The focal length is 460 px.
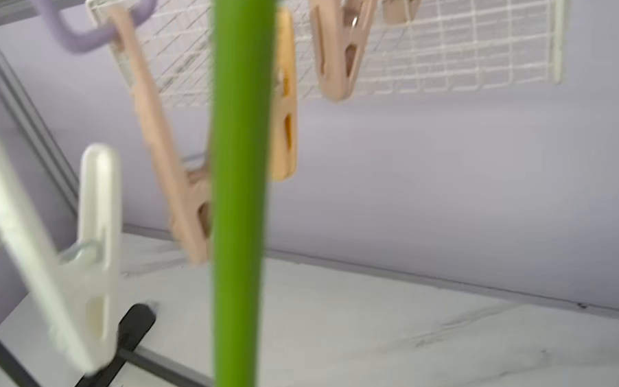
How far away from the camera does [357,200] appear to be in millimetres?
551

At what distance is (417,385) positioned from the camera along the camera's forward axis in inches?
18.33

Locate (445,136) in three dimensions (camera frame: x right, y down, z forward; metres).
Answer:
(0.122, -0.051, 0.459)

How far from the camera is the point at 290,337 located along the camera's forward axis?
0.535 metres

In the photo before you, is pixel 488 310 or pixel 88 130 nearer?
pixel 488 310

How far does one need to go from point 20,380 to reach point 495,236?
506 millimetres

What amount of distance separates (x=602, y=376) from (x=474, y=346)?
9.7 cm

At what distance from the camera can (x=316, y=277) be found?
0.592 metres

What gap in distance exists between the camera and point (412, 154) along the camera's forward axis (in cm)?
48.5

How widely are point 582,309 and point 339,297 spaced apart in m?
0.234

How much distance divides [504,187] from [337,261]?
0.756 ft

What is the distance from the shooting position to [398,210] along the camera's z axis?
1.761 ft

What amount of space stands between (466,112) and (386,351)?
0.234m

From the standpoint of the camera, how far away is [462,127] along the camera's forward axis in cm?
44.7

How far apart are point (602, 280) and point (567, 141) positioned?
15.0cm

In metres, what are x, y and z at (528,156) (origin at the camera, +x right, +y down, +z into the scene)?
(0.185, -0.031, 0.442)

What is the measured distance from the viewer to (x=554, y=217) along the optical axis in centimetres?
46.9

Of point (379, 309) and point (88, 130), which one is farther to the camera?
point (88, 130)

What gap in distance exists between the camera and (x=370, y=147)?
0.501 meters

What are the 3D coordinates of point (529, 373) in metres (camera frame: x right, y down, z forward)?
(0.189, 0.149, 0.456)
